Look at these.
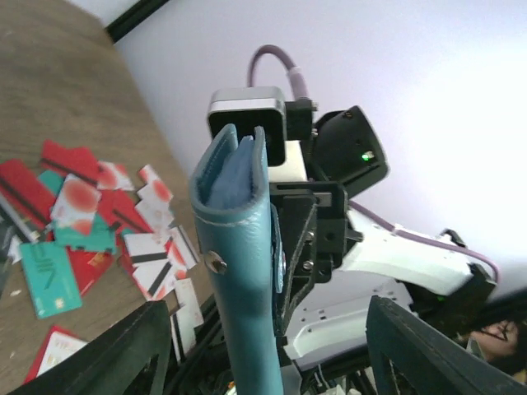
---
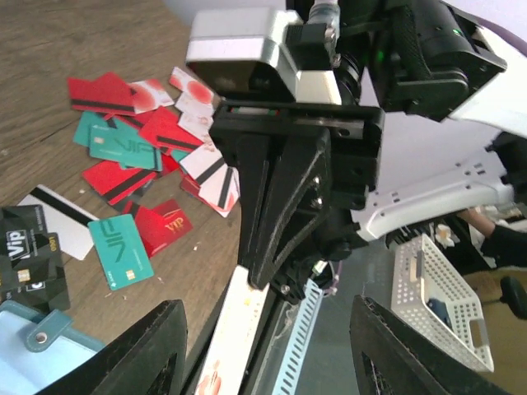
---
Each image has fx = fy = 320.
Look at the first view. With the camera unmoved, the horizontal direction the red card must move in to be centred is right.
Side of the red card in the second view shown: left.
